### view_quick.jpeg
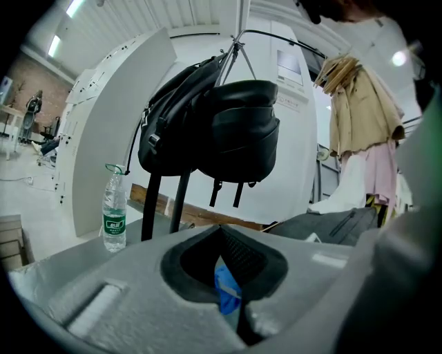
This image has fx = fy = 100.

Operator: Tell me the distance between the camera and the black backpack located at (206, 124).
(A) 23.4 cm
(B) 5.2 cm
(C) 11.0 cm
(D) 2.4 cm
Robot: (A) 23.4 cm
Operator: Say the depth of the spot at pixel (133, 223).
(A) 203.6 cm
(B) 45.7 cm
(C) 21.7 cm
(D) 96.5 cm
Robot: (B) 45.7 cm
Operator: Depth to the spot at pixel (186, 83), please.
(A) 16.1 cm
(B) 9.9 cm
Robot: (A) 16.1 cm
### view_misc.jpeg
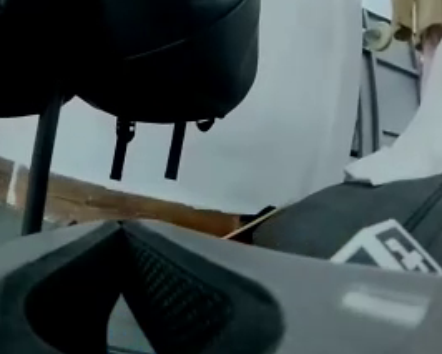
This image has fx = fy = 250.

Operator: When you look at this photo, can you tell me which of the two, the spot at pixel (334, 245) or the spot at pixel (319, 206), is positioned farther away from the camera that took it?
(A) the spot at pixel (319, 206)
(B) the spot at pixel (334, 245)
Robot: (A) the spot at pixel (319, 206)
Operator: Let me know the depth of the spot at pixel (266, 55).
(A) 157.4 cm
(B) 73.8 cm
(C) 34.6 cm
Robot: (B) 73.8 cm
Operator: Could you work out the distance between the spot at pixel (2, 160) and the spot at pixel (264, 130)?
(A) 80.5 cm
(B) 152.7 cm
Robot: (A) 80.5 cm
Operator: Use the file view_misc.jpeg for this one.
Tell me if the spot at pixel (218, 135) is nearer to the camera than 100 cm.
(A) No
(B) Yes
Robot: (B) Yes
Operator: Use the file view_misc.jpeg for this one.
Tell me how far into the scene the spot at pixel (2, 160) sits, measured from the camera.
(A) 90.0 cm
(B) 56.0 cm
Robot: (B) 56.0 cm
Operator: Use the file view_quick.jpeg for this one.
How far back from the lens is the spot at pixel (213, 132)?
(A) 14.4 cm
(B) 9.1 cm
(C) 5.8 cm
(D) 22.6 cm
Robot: (D) 22.6 cm
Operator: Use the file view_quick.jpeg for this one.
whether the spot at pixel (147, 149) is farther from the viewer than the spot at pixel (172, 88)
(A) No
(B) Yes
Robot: (A) No
